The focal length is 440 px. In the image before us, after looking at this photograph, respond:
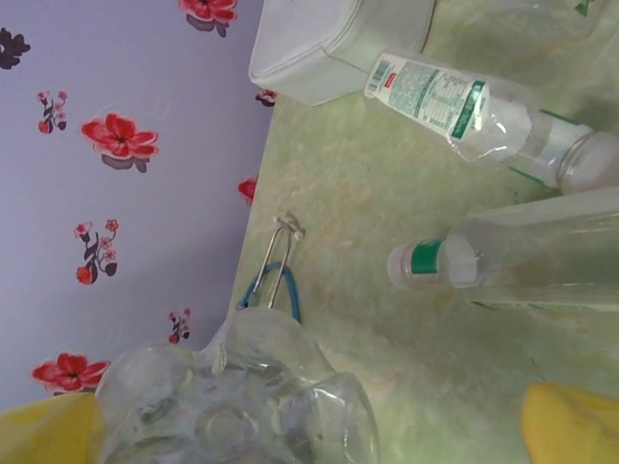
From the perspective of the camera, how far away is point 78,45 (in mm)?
657

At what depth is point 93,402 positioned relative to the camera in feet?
0.29

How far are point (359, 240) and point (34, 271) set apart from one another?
52.6cm

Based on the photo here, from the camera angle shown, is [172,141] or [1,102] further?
[172,141]

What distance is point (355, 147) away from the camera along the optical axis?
1.673 ft

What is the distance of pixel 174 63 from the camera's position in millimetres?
726

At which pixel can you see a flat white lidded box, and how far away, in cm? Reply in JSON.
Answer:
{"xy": [334, 26], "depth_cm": 41.9}

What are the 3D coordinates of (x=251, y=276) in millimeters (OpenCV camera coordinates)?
(-92, 70, 689)

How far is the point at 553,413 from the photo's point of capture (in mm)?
81

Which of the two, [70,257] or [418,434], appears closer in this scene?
[418,434]

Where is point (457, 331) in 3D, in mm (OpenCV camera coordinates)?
(116, 78, 340)

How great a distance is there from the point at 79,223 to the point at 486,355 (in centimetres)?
63.3

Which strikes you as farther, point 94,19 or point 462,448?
point 94,19

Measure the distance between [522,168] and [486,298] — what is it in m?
0.10

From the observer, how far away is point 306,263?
0.56 meters

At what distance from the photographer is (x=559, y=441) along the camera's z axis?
8.0 cm

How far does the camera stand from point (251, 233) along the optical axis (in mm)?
722

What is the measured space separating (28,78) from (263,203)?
393mm
